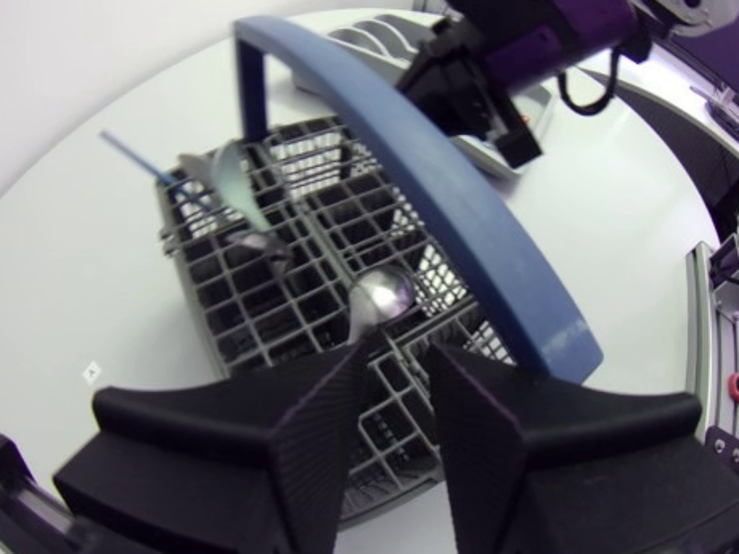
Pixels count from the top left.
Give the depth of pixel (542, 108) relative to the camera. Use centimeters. Somewhere near 51.2 centimeters.
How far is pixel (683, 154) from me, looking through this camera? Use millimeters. Estimated at 1491 millimeters.
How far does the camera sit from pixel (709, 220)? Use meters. Around 0.437 meters.
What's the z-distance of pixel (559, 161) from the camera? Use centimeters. 44.3 centimeters from the camera.
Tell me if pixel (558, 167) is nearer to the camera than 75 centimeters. yes
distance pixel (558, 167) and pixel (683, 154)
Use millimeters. Looks like 2020 millimeters.
